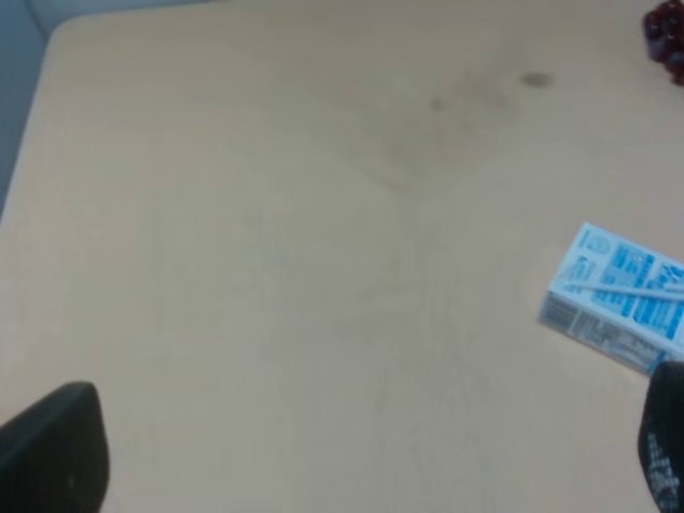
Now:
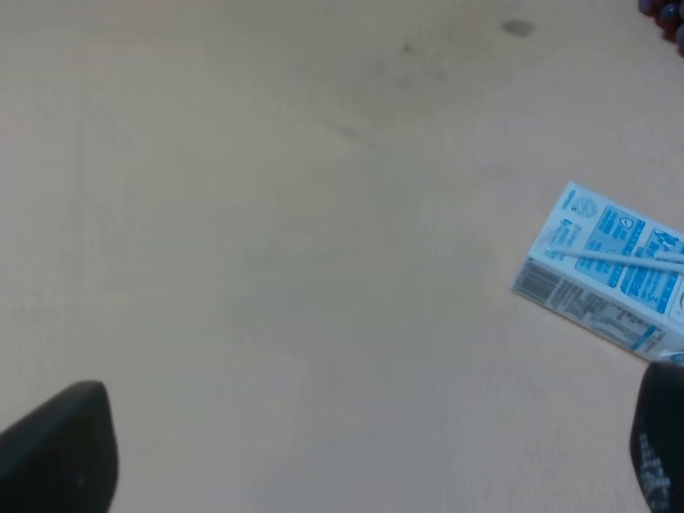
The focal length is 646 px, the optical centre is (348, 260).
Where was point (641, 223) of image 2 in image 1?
[651, 258]
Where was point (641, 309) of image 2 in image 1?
[651, 336]
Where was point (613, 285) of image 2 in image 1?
[627, 315]
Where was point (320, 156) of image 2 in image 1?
[360, 204]
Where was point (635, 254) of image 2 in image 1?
[646, 287]
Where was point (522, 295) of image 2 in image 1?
[546, 325]
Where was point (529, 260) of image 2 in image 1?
[550, 294]
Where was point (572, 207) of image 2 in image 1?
[587, 245]
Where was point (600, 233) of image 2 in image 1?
[613, 268]
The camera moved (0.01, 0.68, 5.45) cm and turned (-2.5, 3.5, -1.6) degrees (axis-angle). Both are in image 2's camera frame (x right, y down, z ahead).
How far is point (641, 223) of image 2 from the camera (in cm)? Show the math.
Same point in image 1: (651, 258)
Lens distortion: small
Without the rotation = (651, 258) rotated by (2.5, -3.5, 1.6) degrees = (605, 238)
Shift in x = 605 - 641 = -36 px
Pixels from centre = 605 - 348 = 257 px
Depth = (focal length · move right - pixels from centre · move ahead) / shift = (646 · 0.01 - 257 · 5.45) / (-36) = (6.46 - 1400.65) / (-36) = -1394.19 / (-36) = 38.7 cm
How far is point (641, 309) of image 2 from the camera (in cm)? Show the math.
Same point in image 1: (651, 336)
Lens distortion: small
Without the rotation = (651, 336) rotated by (2.5, -3.5, 1.6) degrees = (601, 314)
Shift in x = 601 - 641 = -40 px
Pixels from centre = 601 - 348 = 253 px
Depth = (focal length · move right - pixels from centre · move ahead) / shift = (646 · 0.01 - 253 · 5.45) / (-40) = (6.46 - 1378.85) / (-40) = -1372.39 / (-40) = 34.3 cm
